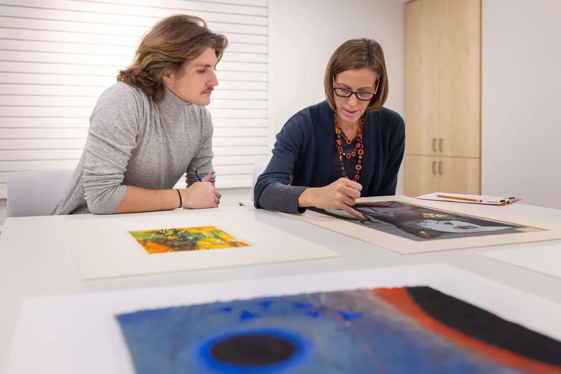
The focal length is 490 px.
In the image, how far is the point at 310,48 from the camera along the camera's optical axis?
384 centimetres

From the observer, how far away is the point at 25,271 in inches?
29.4

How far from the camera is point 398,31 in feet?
13.4

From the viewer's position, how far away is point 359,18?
3.98 metres

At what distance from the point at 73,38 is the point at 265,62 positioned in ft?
4.43

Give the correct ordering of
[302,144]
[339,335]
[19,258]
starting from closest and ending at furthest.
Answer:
1. [339,335]
2. [19,258]
3. [302,144]

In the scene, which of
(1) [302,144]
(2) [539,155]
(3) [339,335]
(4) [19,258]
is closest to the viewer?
(3) [339,335]

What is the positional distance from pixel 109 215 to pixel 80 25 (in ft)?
7.65

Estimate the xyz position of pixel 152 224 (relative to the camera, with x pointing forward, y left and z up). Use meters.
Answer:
(1.12, 0.29, -0.09)

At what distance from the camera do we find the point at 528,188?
300 cm

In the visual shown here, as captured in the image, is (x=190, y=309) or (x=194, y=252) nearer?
(x=190, y=309)

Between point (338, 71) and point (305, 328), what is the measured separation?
4.27 feet

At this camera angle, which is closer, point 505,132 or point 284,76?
point 505,132

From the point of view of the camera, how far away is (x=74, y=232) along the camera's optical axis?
1.05 m

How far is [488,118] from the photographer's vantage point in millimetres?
3258

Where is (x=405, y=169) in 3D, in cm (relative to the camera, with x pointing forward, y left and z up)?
(414, -106, 15)

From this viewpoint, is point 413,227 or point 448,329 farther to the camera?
point 413,227

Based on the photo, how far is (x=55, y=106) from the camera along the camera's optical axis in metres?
3.19

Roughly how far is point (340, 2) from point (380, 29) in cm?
41

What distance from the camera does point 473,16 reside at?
334cm

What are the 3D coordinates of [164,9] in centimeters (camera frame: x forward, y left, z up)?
(339, 81, 123)

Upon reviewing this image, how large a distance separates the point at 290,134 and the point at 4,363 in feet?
4.36

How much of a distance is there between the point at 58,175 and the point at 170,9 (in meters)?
1.96
